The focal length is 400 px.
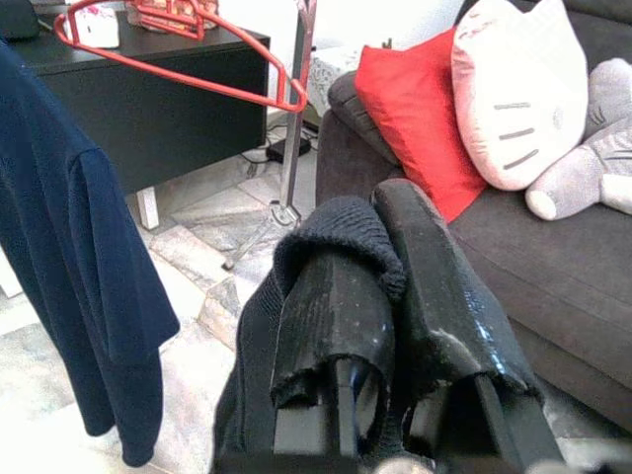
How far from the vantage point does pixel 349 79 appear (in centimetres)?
90.3

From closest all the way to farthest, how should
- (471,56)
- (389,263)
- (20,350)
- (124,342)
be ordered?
(389,263) < (124,342) < (471,56) < (20,350)

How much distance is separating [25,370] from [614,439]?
1296mm

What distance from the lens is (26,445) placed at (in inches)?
29.26

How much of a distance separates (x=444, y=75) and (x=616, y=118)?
37.6 cm

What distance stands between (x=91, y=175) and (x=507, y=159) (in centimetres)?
67.3

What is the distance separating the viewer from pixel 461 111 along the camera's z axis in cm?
74.6

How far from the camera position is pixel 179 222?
4.257ft

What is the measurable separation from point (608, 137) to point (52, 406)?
1.214 meters

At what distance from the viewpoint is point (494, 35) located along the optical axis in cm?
69.9

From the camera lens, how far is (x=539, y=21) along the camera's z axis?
0.758 m

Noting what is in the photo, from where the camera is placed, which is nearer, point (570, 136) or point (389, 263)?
point (389, 263)

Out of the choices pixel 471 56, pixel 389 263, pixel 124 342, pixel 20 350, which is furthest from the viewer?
pixel 20 350

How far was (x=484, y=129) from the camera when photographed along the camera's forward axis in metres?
0.712

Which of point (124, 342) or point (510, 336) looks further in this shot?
point (124, 342)

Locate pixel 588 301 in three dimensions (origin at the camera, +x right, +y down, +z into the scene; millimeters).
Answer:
(494, 126, 722)

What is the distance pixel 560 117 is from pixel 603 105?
0.691 feet

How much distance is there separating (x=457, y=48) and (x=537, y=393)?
0.800 meters

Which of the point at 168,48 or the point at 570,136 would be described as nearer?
the point at 570,136

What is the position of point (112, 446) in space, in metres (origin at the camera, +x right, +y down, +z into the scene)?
(-0.388, 0.408, 0.756)

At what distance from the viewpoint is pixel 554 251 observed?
748mm

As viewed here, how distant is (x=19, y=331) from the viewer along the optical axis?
92.6 centimetres

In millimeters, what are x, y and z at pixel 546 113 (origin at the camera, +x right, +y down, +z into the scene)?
(415, -215, 716)
